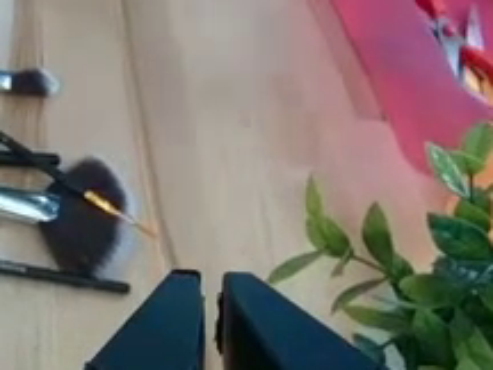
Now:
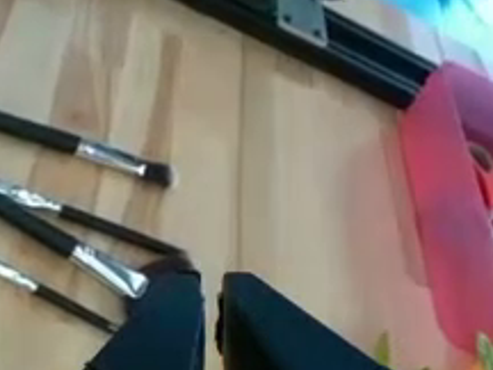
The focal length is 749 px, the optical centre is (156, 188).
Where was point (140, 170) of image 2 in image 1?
[5, 84]
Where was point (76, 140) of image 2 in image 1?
out of view
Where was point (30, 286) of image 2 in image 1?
out of view
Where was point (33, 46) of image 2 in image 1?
out of view
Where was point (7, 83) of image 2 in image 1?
out of view
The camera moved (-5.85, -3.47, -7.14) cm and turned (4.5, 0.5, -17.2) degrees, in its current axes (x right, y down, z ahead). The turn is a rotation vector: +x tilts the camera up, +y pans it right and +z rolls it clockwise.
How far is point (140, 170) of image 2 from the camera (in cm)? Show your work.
Match in image 1: (5, 84)
Lens distortion: small
Without the rotation = (5, 84) rotated by (-4.5, -0.5, 17.2) degrees = (28, 102)
Disparity in x = 28 - 140 = -112 px
Pixels from centre = 28 - 156 = -128 px
Depth = (focal length * move right - pixels from centre * move ahead) / disparity = (749 * (-5.85) - (-128) * (-7.14)) / (-112) = (-4381.65 - 913.92) / (-112) = -5295.57 / (-112) = 47.3 cm
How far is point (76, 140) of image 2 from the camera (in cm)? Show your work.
Match in image 1: out of view, so can't triangulate
Estimated depth ≈ 46.3 cm
